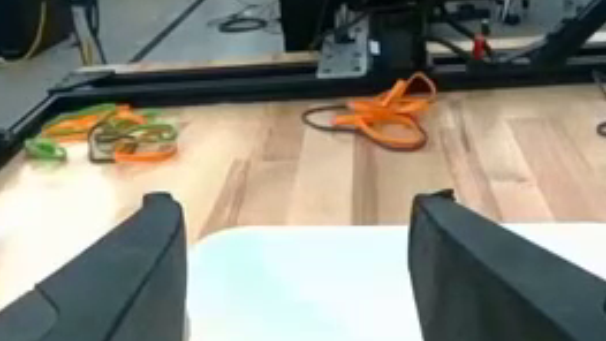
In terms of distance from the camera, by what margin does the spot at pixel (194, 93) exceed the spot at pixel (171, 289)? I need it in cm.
68.6 cm.
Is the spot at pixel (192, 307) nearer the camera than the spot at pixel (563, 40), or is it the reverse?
The spot at pixel (192, 307).
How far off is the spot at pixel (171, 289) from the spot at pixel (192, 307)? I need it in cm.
25.8 cm.
